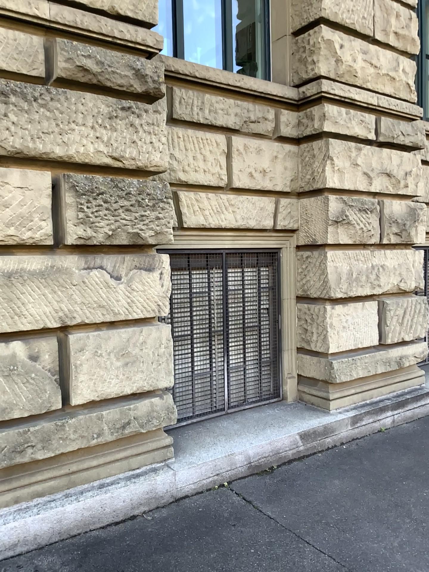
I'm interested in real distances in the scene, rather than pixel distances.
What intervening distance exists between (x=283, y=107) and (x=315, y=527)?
3.48m

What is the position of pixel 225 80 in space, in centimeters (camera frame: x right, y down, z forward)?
(10, -171, 405)

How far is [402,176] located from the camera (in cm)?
490

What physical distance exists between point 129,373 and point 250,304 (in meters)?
1.74

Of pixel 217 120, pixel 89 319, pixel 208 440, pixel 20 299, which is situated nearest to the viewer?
pixel 20 299

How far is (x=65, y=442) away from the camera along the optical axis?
292 cm

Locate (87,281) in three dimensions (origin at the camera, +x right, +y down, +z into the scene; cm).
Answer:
(-80, 1, 299)

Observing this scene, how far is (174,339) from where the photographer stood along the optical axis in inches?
163

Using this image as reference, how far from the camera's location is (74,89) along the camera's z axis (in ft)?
9.70

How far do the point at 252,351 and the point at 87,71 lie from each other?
2868 mm

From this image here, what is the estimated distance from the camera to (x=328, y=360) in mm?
4449

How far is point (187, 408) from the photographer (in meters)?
4.25

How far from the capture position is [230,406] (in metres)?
4.52

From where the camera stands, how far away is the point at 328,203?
439 cm

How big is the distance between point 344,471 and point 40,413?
2305 mm

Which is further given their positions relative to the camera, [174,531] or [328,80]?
[328,80]

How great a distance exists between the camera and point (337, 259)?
177 inches

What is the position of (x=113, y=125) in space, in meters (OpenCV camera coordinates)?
(-0.65, -1.00, 3.08)

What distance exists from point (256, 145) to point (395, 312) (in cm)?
221

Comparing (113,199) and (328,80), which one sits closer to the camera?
(113,199)

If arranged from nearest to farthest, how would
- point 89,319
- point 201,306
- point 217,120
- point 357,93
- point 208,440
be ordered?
point 89,319, point 208,440, point 217,120, point 201,306, point 357,93

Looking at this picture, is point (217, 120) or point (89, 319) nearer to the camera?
point (89, 319)

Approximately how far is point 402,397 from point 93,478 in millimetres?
3228
